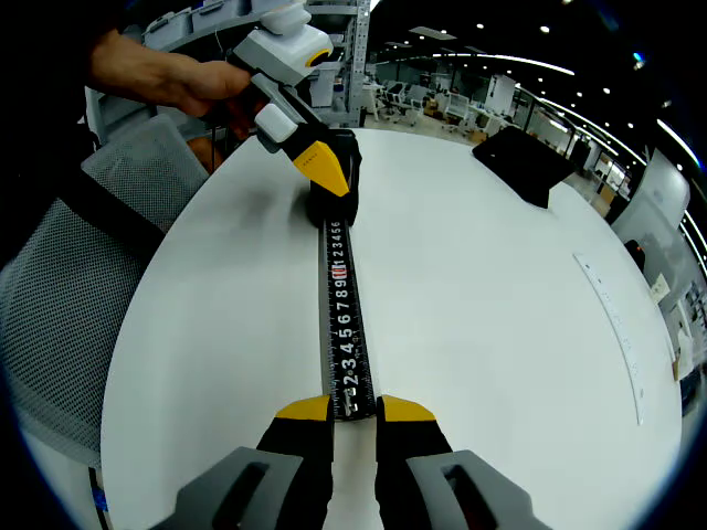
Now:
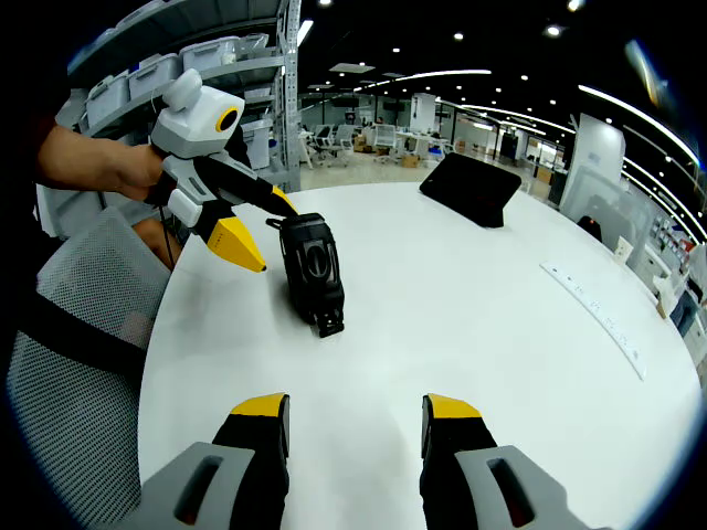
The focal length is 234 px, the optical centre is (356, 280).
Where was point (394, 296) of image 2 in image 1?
[410, 225]
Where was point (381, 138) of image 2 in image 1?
[453, 107]
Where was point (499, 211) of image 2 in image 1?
[546, 191]
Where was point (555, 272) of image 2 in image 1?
[587, 268]
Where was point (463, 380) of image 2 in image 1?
[453, 324]
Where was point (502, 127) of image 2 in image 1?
[577, 133]
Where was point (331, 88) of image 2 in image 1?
[410, 49]
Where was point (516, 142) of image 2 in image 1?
[588, 153]
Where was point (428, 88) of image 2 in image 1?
[509, 72]
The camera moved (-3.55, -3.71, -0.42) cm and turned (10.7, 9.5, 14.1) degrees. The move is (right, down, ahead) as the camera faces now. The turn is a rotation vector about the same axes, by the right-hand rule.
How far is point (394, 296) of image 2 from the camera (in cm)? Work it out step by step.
In image 1: (410, 225)
Lens distortion: small
Without the rotation = (410, 225) rotated by (-10.7, -9.5, -14.1) degrees = (361, 264)
Parallax in x = 361 - 394 = -33 px
Pixels from centre = 361 - 356 = 5 px
Depth = (focal length * move right - pixels from centre * move ahead) / parallax = (234 * (-3.55) - 5 * (-0.42)) / (-33) = (-830.7 - (-2.1)) / (-33) = -828.6 / (-33) = 25.1 cm
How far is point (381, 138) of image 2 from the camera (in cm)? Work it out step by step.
In image 1: (453, 107)
Lens distortion: too large to triangulate
Depth: about 387.2 cm
